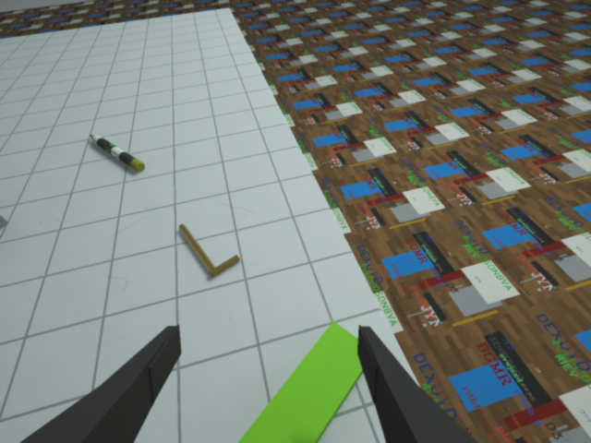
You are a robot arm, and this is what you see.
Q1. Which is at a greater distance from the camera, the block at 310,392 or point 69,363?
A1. I'd go with point 69,363.

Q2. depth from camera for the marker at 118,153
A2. Its depth is about 35.6 centimeters.

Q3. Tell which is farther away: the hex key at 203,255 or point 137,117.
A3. Point 137,117, it's more distant.

